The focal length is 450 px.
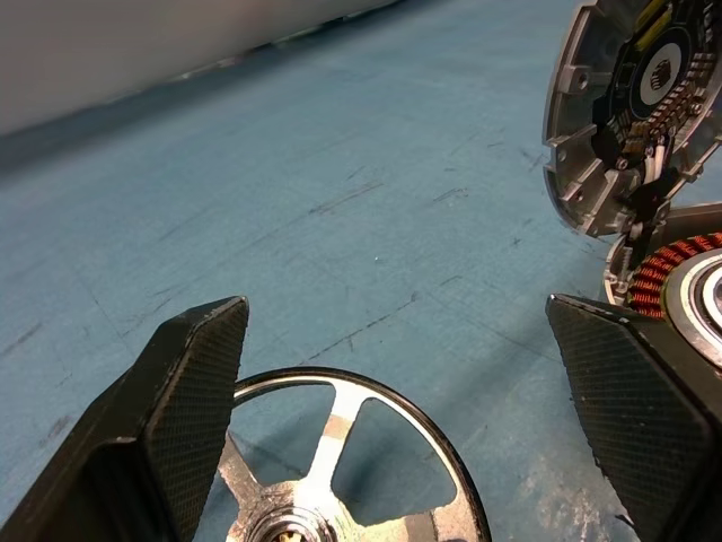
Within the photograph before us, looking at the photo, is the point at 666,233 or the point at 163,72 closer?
the point at 666,233

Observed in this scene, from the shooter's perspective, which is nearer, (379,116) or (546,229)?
(546,229)

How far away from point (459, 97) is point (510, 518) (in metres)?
0.29

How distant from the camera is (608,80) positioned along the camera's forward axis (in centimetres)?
10.9

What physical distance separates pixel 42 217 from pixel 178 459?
0.31 meters

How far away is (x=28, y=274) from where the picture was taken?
0.25m

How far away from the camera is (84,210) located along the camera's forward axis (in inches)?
11.68

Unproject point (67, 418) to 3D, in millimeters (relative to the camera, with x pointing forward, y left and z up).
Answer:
(167, 111, -55)

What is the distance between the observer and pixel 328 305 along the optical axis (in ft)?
0.62

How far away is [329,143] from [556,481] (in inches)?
9.92

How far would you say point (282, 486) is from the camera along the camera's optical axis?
9.9 cm

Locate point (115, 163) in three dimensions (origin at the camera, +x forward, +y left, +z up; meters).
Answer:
(0.351, 0.195, 0.088)

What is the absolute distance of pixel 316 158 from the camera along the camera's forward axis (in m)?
0.30

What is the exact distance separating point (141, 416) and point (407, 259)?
0.15 metres

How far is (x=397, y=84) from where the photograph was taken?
376mm

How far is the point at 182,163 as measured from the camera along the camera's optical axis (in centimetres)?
32.8

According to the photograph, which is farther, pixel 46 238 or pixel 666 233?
pixel 46 238

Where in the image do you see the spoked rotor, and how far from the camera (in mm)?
(340, 440), 104 mm
